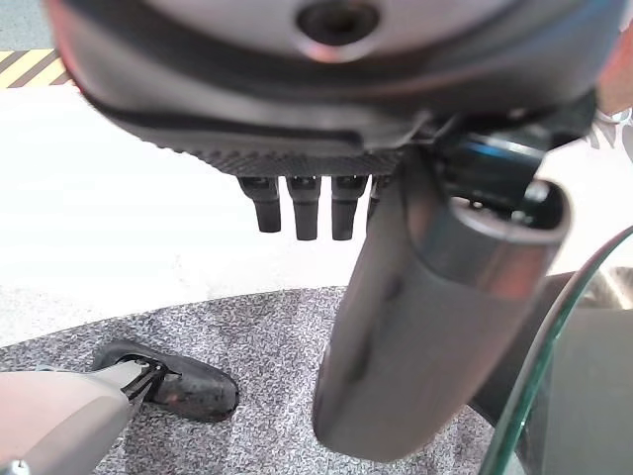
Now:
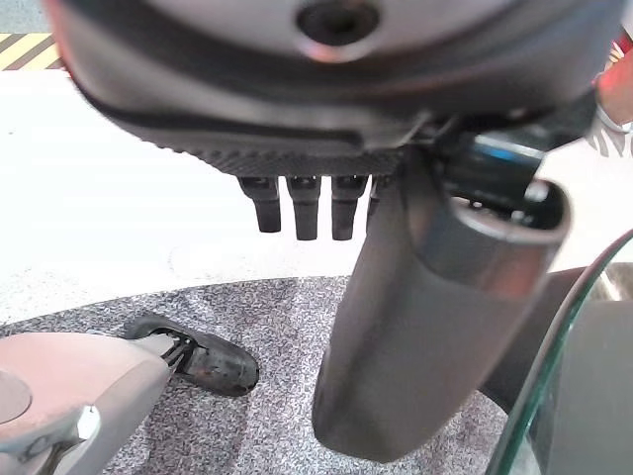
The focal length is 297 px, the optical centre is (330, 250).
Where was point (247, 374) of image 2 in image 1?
[226, 398]
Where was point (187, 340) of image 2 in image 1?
[157, 367]
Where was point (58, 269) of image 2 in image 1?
[22, 296]
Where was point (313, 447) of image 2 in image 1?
[299, 472]
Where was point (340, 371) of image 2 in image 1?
on the gripper
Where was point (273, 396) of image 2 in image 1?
[255, 419]
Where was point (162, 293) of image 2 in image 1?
[133, 316]
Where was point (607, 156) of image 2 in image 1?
[598, 149]
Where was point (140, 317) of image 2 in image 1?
[109, 343]
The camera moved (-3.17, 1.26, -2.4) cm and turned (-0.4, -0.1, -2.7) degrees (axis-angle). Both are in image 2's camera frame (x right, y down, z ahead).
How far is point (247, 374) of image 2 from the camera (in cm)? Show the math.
Same point in image 1: (226, 398)
Lens distortion: small
With the camera's turn undone = (226, 398) rotated by (0.4, 0.1, 2.7) degrees = (220, 390)
Disparity in x = 220 - 247 = -27 px
Pixels from centre = 220 - 330 = -110 px
Depth = (focal length × move right - pixels from centre × move ahead) / disparity = (297 × (-3.17) - (-110) × (-2.4)) / (-27) = (-941.49 - 264) / (-27) = -1205.49 / (-27) = 44.6 cm
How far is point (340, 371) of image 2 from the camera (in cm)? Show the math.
Same point in image 1: it moves with the camera, so can't triangulate
Estimated depth ≈ 7.2 cm
